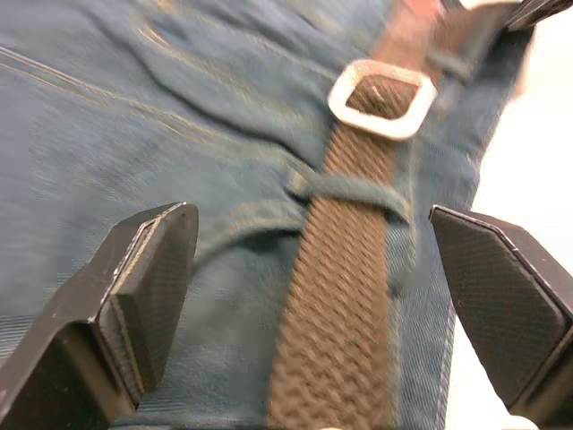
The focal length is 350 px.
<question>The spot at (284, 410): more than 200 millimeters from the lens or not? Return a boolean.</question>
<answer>False</answer>
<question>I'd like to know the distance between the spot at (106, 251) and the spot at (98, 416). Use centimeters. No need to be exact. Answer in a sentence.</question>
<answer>The Euclidean distance from the spot at (106, 251) to the spot at (98, 416) measures 3 centimeters.</answer>
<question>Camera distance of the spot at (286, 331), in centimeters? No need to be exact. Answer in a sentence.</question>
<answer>The camera is separated from the spot at (286, 331) by 10 centimeters.</answer>
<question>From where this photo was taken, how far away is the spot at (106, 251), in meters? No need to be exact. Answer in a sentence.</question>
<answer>Along the camera's viewing axis, the spot at (106, 251) is 0.06 meters out.</answer>
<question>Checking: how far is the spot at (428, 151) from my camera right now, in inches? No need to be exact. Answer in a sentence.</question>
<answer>In camera coordinates, the spot at (428, 151) has a depth of 7 inches.</answer>
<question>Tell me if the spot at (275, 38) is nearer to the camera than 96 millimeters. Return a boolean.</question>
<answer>False</answer>
